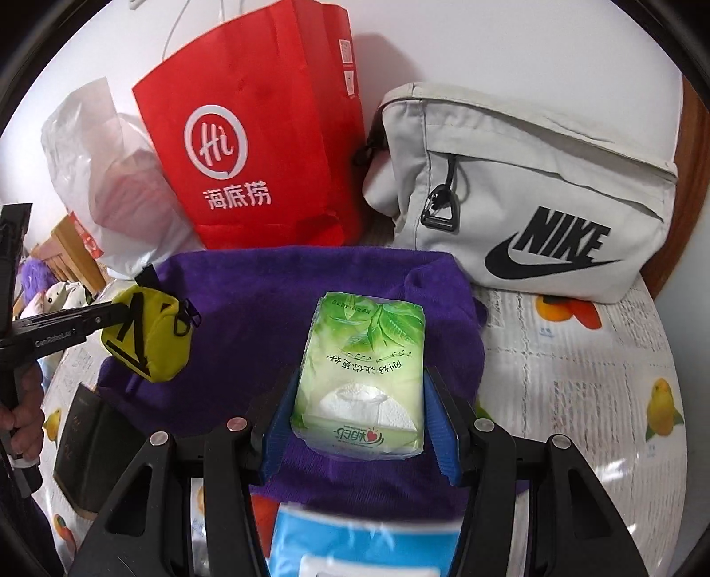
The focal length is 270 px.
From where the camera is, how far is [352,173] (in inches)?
10.12

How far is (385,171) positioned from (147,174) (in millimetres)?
334

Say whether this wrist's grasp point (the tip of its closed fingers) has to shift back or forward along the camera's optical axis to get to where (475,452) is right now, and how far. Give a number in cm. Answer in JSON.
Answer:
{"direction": "back", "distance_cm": 6.3}

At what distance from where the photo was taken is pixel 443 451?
75mm

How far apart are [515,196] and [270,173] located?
214 millimetres

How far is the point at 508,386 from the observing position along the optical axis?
186 millimetres

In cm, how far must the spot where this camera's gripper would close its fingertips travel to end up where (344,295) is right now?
4.3

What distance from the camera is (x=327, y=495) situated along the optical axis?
0.396 ft

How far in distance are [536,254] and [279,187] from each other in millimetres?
239

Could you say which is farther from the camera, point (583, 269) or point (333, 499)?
point (583, 269)

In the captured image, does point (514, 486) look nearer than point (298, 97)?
Yes

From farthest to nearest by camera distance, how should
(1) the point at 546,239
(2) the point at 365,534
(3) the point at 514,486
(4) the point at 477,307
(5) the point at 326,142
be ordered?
(4) the point at 477,307
(5) the point at 326,142
(1) the point at 546,239
(2) the point at 365,534
(3) the point at 514,486

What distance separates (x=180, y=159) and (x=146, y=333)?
0.195m

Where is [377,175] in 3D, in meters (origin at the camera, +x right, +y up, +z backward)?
(0.016, 0.124, -0.247)

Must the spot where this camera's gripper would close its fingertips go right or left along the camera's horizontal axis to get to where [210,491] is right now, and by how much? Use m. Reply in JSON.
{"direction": "left", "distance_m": 0.036}

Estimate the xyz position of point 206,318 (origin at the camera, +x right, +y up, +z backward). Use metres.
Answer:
(-0.169, -0.018, -0.264)

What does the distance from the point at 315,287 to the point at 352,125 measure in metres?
0.173

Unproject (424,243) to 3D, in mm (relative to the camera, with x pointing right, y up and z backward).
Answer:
(57, 52, -235)

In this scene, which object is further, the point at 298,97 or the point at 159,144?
the point at 159,144

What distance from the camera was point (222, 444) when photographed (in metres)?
0.063

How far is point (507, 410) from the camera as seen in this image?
0.568 ft

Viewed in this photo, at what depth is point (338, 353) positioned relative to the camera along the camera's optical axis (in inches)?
4.59

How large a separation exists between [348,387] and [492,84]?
0.337 m

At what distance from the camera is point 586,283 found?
0.639ft

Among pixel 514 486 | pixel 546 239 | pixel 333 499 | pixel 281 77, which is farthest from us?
pixel 546 239

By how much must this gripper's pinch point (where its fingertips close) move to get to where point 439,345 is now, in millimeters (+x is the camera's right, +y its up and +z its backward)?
(52, 7, -52)

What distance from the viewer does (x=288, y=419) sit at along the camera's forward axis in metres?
0.093
